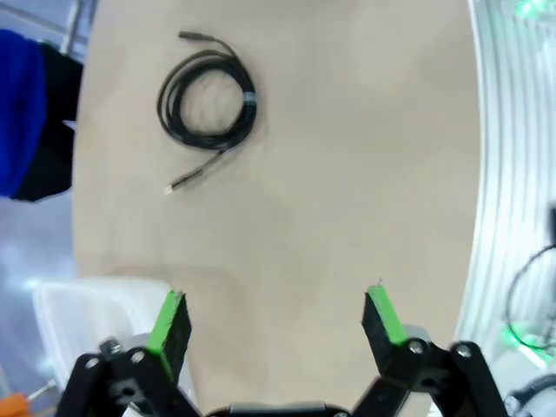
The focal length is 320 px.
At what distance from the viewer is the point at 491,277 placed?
1.522 ft

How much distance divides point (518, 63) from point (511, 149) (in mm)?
173

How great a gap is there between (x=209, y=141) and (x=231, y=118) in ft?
0.129

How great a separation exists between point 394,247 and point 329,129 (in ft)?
0.524

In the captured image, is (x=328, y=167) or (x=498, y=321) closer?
(x=328, y=167)

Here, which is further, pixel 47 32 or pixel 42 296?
pixel 47 32

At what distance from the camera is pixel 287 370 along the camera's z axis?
15.76 inches

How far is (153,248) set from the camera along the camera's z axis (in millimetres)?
422

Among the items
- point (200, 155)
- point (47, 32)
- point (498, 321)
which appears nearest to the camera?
point (200, 155)

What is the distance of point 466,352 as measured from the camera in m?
0.085

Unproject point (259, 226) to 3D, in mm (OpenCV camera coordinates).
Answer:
(-22, 15, 387)

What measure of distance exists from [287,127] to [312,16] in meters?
0.152

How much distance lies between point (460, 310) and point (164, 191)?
0.423 metres

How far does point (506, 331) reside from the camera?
45.7 cm

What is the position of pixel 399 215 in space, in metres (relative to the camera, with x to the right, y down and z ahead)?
(0.143, 0.003, 0.352)

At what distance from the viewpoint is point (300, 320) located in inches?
15.30

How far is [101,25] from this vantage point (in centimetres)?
41.1

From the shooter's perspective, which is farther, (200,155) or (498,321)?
(498,321)

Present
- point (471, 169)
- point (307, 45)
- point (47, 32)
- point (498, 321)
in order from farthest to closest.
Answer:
point (47, 32)
point (498, 321)
point (307, 45)
point (471, 169)

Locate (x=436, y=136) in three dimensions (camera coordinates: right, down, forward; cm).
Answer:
(18.8, -9.1, 33.3)

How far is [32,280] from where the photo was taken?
173.6cm

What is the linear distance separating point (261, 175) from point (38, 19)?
204.5 centimetres

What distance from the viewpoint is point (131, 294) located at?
0.329 meters
